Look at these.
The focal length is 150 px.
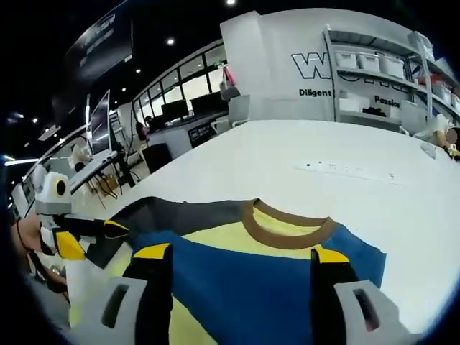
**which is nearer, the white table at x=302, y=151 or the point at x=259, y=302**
the point at x=259, y=302

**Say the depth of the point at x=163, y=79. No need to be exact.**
361 centimeters

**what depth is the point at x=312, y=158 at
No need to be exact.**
36 centimeters

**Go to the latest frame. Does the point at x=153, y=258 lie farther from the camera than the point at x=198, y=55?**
no

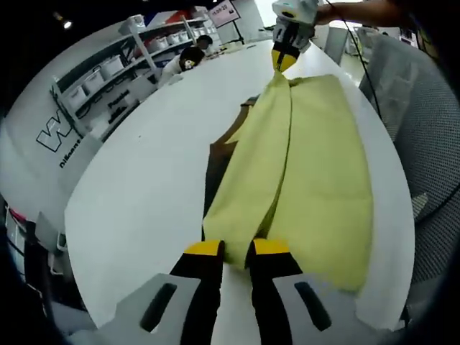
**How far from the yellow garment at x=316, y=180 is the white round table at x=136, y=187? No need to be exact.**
28 centimeters

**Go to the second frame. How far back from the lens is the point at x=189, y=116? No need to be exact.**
34 centimeters

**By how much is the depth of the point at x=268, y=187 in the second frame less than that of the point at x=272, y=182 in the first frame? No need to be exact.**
15 centimeters

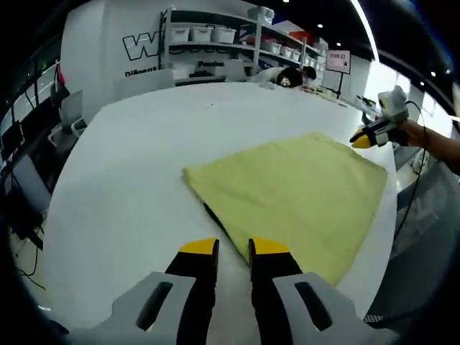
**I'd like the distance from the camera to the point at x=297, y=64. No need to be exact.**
278 centimeters

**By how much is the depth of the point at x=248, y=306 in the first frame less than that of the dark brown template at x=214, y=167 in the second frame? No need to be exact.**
9 centimeters

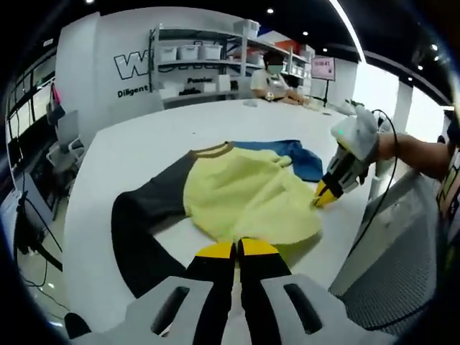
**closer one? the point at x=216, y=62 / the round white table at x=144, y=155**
the round white table at x=144, y=155

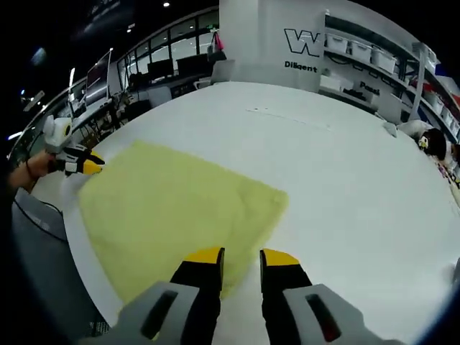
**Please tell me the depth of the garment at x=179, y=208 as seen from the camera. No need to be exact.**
18 centimeters

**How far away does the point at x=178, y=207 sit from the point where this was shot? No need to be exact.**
18 centimeters

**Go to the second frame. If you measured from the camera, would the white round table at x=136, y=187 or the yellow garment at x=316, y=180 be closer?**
the yellow garment

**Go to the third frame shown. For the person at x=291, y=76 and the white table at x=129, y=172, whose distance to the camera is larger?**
the person

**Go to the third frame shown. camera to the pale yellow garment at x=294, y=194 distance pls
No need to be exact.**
19 centimeters

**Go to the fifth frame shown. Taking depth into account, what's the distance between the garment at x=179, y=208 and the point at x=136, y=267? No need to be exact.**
10 centimeters

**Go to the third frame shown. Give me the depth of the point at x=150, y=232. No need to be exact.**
13 centimeters

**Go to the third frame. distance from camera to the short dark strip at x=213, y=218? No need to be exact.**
16 centimeters

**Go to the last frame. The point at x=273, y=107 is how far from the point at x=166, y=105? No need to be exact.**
46 centimeters

